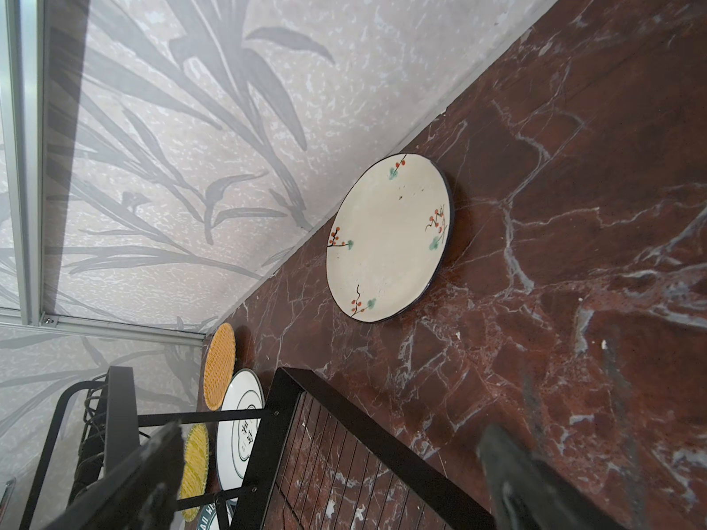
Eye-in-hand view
[request] which is nearer, the surface at column 508, row 353 or the surface at column 274, row 343
Tell me briefly.
[reply] Pretty sure it's the surface at column 508, row 353.
[request] The surface at column 633, row 174 and the surface at column 508, row 353: distance in cm? Tell me briefly.
[reply] roughly 14.8 cm
[request] does the surface at column 639, row 134 sit closer to the lens than the surface at column 152, row 304 does
Yes or no?
[reply] Yes
[request] What is the depth value of the surface at column 633, row 174 in cm? Tell me briefly.
[reply] The depth is 22.6 cm.
[request] Can you tell if the surface at column 499, row 275 is closer to the camera than the surface at column 108, row 320? Yes or no?
[reply] Yes
[request] Checking: how far is the surface at column 108, row 320 from the surface at column 499, row 275 in cm? Tell me briefly.
[reply] Estimated: 93.6 cm.
[request] What's the spatial distance between the surface at column 639, row 134 and the surface at column 274, row 343 in cm? Tell me briefly.
[reply] roughly 51.7 cm
